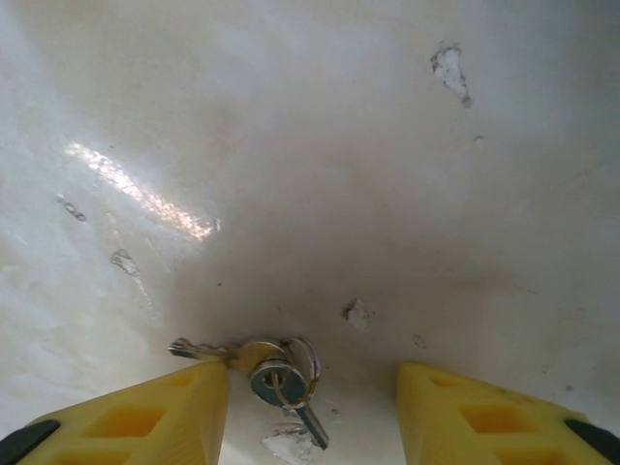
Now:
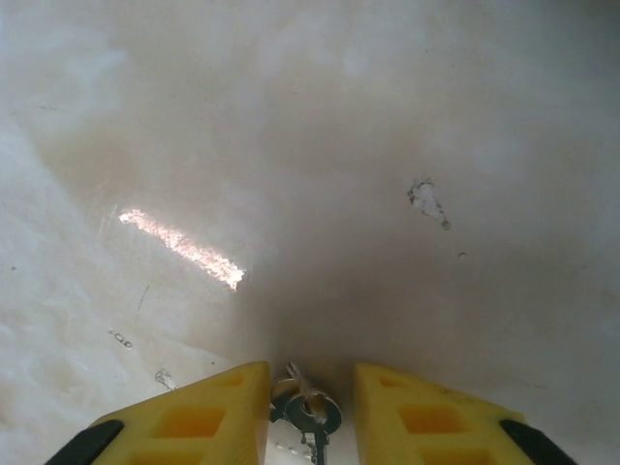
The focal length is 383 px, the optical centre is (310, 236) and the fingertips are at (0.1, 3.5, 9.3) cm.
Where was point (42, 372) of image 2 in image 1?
out of view
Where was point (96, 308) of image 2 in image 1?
[43, 170]
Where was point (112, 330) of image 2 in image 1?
[62, 198]
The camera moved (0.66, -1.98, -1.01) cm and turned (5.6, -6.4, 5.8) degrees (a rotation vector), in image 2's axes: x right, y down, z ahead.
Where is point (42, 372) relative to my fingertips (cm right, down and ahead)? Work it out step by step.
In image 1: out of view, so can't triangulate
Estimated depth ≈ 10.7 cm
Right of the camera ≈ -7.6 cm
Down from the camera ≈ 3.9 cm
From the fingertips = (right, down, depth) − fingertips = (-7.6, 3.9, 10.7) − (0.1, 3.5, 9.3) = (-7.7, 0.4, 1.4) cm
Between the fingers? no
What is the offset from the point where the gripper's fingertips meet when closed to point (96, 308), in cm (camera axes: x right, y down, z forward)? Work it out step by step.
In image 1: (43, 170)
Lens distortion: small
With the camera's turn undone = (43, 170) rotated by (-5.6, 6.4, -5.8) degrees = (101, 234)
Shift in y = 234 − 308 = -74 px
Pixels from centre = 234 − 236 = -2 px
Depth = (focal length × move down − pixels from centre × move ahead) ÷ shift = (383 × (-1.98) − (-2) × (-1.01)) ÷ (-74) = (-758.34 − 2.02) ÷ (-74) = -760.36 ÷ (-74) = 10.3 cm
Right of the camera = (x − centre x) × depth ÷ focal length = (96 − 310) × 10.3 ÷ 383 = -5.8 cm
Down from the camera = (y − centre y) × depth ÷ focal length = (308 − 236) × 10.3 ÷ 383 = 1.9 cm
From the fingertips = (right, down, depth) − fingertips = (-5.8, 1.9, 10.3) − (0.1, 3.5, 9.3) = (-5.9, -1.6, 1.0) cm
Between the fingers? no
